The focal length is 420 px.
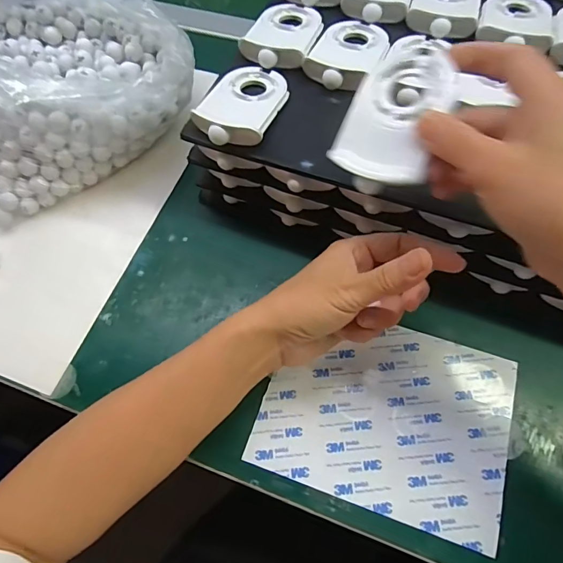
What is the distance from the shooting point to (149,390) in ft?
0.88

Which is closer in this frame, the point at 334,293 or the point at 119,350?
the point at 334,293

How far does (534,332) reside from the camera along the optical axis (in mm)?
356

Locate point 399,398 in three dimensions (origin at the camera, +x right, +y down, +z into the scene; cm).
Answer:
(8.9, 8.8, 32.0)

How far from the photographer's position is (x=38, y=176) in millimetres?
384

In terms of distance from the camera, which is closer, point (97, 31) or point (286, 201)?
point (286, 201)

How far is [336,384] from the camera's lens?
32.5 cm

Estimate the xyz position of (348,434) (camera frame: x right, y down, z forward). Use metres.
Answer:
(0.048, 0.111, 0.307)

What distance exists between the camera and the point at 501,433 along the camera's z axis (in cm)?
30.7

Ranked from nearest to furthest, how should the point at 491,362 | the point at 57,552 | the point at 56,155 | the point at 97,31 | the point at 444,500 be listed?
the point at 57,552, the point at 444,500, the point at 491,362, the point at 56,155, the point at 97,31

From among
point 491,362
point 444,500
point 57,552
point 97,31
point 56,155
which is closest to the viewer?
point 57,552

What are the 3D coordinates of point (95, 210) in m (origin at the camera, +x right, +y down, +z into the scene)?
(-0.180, -0.068, 0.409)

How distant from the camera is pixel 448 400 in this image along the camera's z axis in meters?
0.32

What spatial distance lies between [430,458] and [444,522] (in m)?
0.04

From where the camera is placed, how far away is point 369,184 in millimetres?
263

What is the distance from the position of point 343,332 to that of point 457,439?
11.6 centimetres

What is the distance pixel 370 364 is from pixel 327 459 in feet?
0.26

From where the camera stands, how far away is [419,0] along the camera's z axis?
0.39 metres

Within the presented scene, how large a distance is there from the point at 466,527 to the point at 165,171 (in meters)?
0.39

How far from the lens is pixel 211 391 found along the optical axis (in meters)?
0.28

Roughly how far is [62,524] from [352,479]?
18.6 centimetres

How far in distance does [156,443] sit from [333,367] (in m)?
0.14

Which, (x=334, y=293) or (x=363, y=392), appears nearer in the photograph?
(x=334, y=293)
